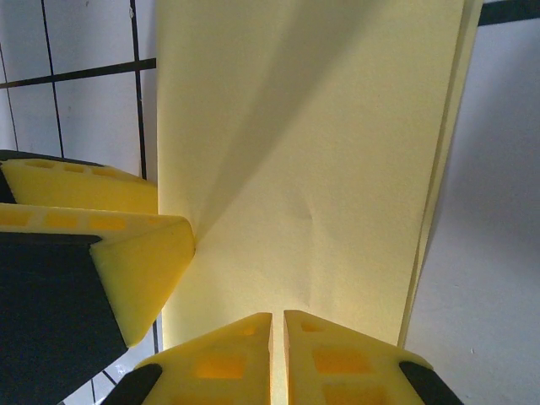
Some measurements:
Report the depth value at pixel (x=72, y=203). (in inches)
5.2 in.
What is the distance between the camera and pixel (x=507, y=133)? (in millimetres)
65 mm.
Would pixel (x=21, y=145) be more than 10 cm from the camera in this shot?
Yes.
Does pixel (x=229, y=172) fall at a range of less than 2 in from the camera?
No.
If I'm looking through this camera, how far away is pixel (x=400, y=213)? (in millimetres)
81 mm.
